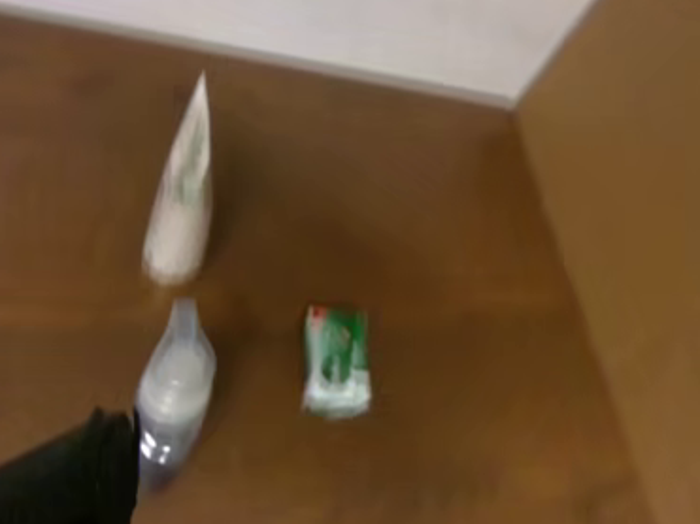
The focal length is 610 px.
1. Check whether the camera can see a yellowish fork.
No.
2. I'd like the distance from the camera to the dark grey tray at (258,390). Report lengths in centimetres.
Not found.
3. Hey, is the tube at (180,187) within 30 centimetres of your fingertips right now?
No.
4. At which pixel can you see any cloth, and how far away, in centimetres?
Not in view.
